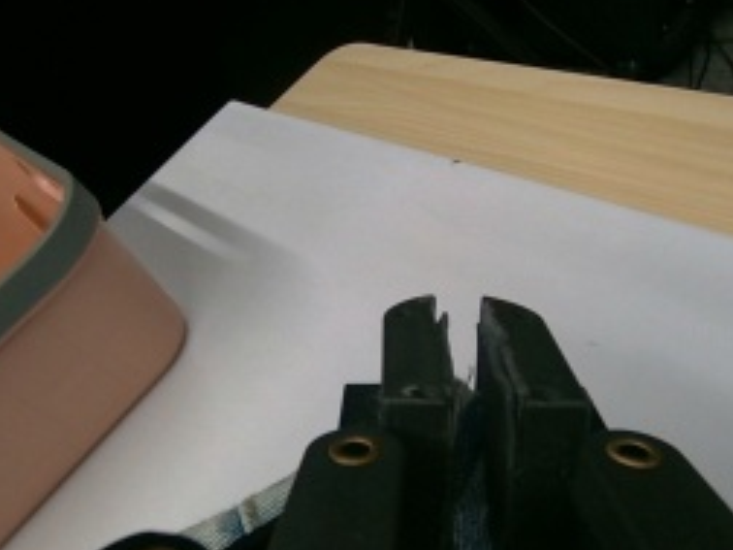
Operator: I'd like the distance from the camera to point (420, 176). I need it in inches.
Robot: Roughly 12.5 in.
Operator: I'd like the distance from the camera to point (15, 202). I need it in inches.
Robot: Roughly 15.3 in.
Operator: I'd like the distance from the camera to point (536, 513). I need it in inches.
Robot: Roughly 3.0 in.
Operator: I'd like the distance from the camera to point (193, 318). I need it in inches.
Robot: Roughly 12.5 in.
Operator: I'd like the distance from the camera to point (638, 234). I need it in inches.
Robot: Roughly 9.6 in.
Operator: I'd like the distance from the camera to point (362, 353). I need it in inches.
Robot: Roughly 10.3 in.
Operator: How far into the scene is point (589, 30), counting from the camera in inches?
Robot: The depth is 49.3 in.
